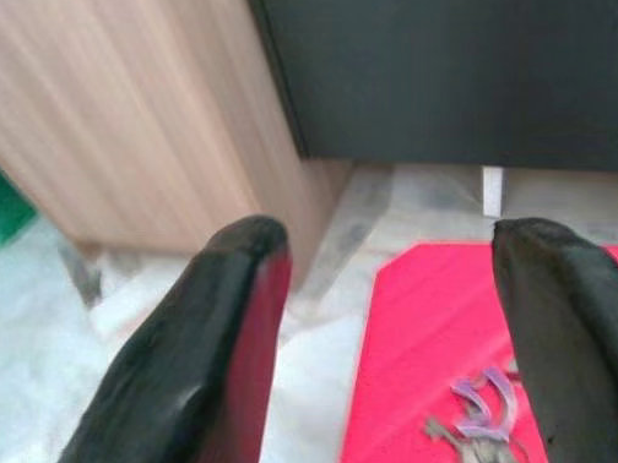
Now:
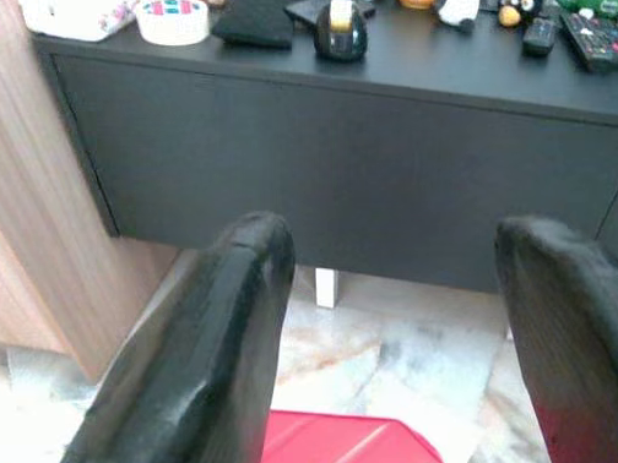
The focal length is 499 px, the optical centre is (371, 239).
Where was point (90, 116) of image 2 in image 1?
[287, 44]
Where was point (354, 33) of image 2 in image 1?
out of view
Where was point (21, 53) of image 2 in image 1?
out of view
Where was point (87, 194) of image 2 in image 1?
[284, 119]
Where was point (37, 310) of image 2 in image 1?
hidden
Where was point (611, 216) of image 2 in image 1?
out of view
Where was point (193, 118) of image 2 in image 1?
[375, 27]
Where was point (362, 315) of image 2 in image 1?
hidden
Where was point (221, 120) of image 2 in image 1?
[401, 25]
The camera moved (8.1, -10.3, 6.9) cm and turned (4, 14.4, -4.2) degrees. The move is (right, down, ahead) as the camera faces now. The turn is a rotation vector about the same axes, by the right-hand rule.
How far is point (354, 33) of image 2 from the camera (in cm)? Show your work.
In image 1: out of view, so can't triangulate
Depth ≈ 61.3 cm
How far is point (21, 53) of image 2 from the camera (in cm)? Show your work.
In image 1: out of view, so can't triangulate
Depth ≈ 61.5 cm
